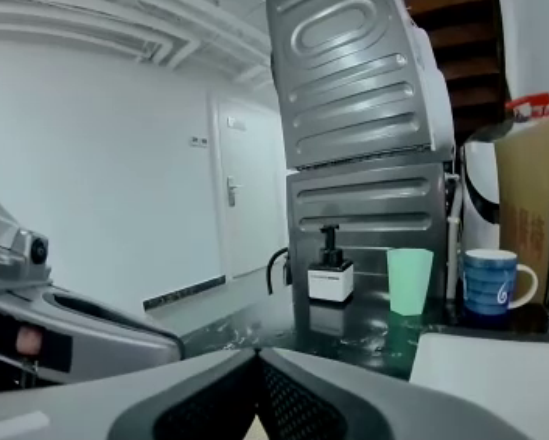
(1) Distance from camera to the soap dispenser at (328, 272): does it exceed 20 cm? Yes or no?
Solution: Yes
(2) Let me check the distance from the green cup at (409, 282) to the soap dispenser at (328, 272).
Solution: 13.0 cm
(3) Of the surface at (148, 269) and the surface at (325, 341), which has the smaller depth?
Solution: The surface at (325, 341)
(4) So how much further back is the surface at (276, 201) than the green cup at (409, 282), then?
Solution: 272.1 cm
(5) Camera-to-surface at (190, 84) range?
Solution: 213.8 cm
